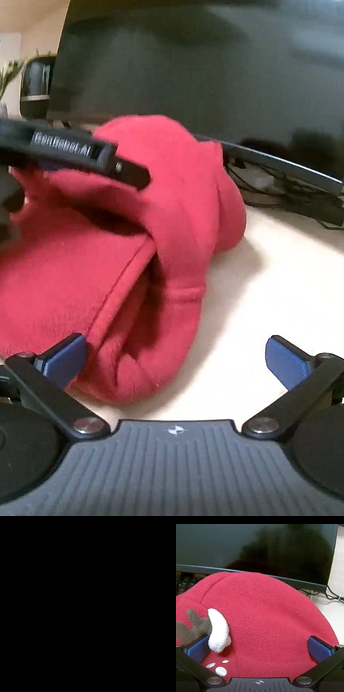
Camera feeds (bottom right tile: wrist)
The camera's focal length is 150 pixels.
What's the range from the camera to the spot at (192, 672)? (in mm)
About 69 mm

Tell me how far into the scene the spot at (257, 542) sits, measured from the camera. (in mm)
About 279 mm

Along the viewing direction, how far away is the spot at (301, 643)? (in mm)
About 138 mm

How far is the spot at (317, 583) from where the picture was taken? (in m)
About 0.33 m

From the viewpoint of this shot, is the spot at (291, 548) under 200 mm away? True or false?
False

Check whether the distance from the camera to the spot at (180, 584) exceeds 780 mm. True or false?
False

